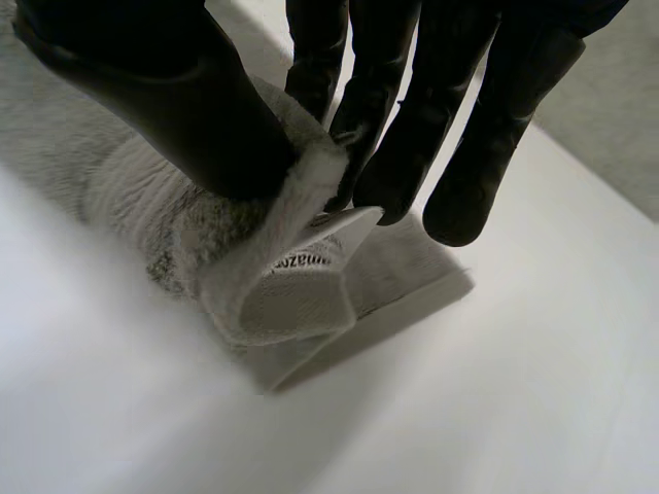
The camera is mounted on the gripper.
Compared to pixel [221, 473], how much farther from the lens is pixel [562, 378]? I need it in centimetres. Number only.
11
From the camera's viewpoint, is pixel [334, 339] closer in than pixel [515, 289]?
Yes
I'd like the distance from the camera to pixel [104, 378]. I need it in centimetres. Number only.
20
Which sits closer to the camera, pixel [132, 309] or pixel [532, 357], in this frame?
pixel [132, 309]
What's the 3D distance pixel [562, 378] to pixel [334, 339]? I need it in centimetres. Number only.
19
